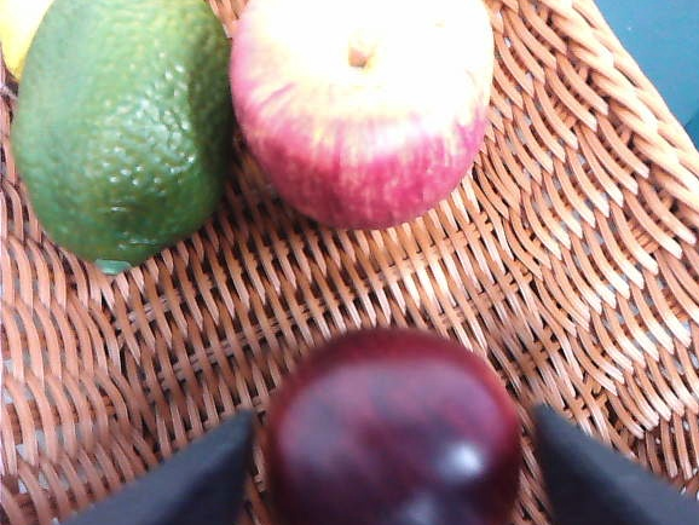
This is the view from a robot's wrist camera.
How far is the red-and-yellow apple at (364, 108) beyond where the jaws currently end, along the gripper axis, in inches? Approx. 1.1 in.
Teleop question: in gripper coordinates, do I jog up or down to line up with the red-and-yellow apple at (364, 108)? The gripper should go up.
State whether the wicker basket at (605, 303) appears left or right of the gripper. right
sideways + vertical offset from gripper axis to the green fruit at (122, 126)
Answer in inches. It's 2.7 in left and 2.4 in up.
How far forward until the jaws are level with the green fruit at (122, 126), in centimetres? It's 3.7 cm.
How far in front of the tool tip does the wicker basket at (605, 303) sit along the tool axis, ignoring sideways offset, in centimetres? Looks like 4.6 cm.
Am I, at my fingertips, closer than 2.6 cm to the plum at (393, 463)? Yes
